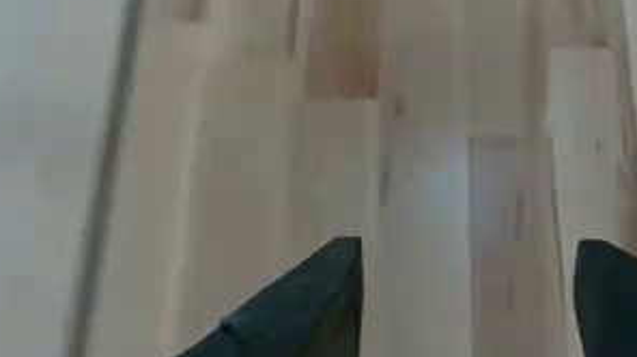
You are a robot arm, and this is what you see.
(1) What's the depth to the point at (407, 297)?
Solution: 31.9cm.
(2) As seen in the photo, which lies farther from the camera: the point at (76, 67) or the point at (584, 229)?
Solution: The point at (584, 229).
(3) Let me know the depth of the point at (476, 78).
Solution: 34.9cm.
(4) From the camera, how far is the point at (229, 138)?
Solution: 35.3cm.
